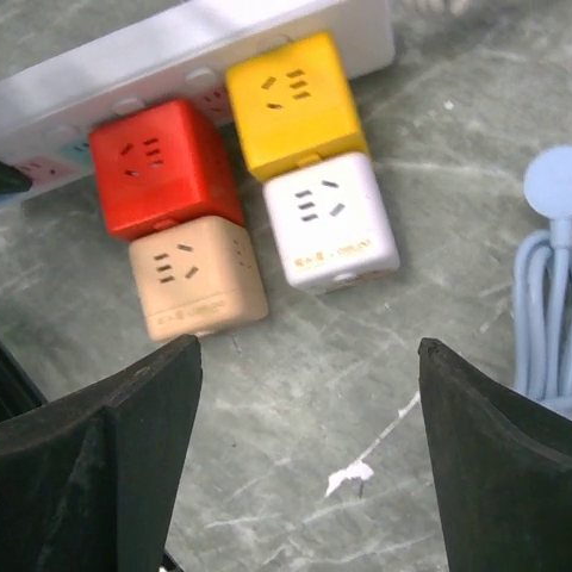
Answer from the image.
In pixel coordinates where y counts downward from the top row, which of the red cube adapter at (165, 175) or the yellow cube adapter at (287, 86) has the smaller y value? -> the yellow cube adapter
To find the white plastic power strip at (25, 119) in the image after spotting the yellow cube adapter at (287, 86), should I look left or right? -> left
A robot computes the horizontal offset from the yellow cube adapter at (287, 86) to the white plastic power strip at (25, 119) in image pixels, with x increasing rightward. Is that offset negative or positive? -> negative
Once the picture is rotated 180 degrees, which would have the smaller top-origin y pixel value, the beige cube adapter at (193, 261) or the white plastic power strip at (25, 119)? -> the beige cube adapter
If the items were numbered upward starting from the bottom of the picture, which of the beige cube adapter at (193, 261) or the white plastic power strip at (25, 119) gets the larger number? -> the white plastic power strip
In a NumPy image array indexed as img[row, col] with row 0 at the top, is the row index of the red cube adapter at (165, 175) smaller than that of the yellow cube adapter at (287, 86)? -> no
